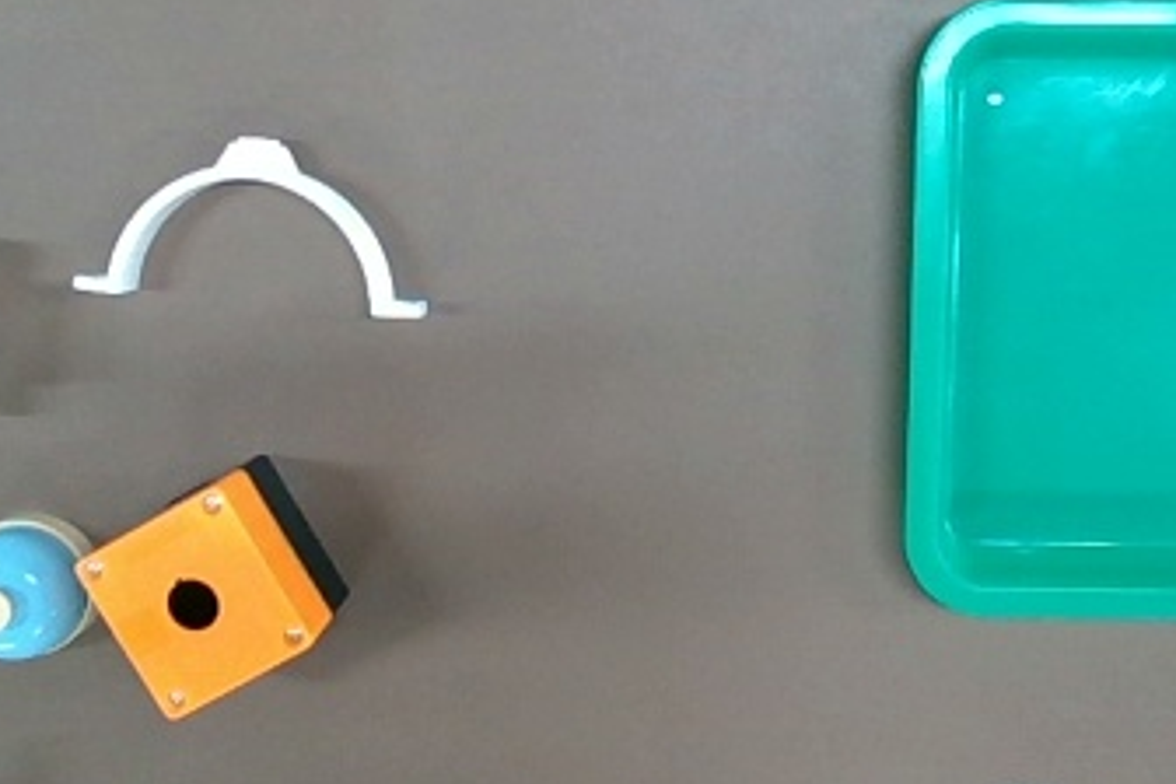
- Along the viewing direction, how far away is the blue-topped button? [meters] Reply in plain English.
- I'd say 0.580 m.
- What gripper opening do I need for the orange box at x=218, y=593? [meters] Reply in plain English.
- Maybe 0.089 m.
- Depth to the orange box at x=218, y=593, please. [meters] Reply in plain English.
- Somewhere near 0.551 m.
